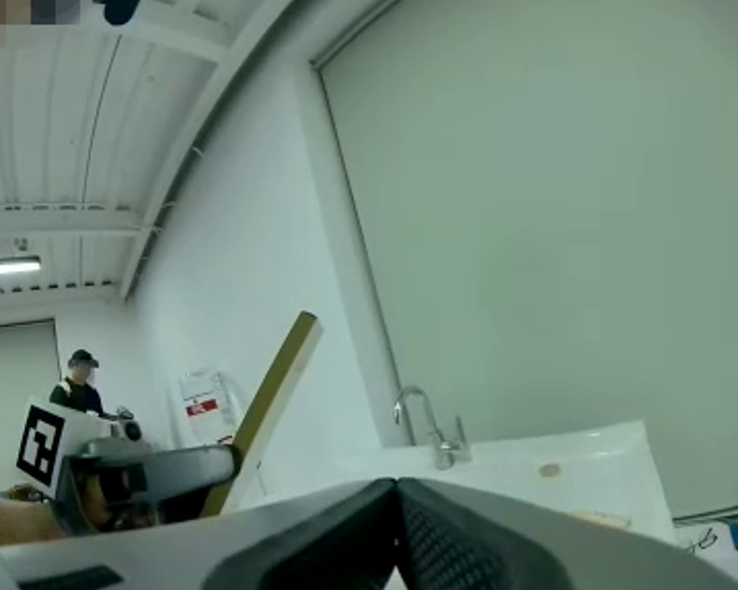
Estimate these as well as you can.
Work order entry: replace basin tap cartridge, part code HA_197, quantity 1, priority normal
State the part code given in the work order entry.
HA_197
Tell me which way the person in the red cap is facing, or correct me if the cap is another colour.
The cap is black, not red.
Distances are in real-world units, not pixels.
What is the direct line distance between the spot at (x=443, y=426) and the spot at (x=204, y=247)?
The vector from the spot at (x=443, y=426) to the spot at (x=204, y=247) has a length of 169.4 centimeters.
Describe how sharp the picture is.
Rather soft and low in detail.
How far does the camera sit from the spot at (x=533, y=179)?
The spot at (x=533, y=179) lies at roughly 77.4 centimeters from the camera.
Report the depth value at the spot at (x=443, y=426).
The spot at (x=443, y=426) appears at a camera distance of 97.0 centimeters.
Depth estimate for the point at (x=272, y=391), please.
From the lens, the point at (x=272, y=391) is about 19.5 centimeters away.
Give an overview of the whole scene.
A gripper's dark fingers point towards a white sink with a curved metal tap, set in front of a large pale green panel. On the left, a second device carries a black-and-white square marker, and a person in a cap stands in the background. The room has white walls and a white ribbed ceiling with a lit lamp.
